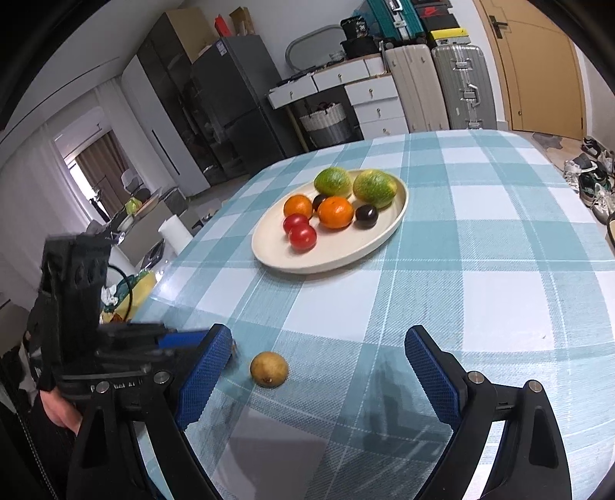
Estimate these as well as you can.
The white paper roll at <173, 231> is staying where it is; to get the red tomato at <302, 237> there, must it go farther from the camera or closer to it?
farther
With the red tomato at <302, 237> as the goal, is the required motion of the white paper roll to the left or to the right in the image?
right
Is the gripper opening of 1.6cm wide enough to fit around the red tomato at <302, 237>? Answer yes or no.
no
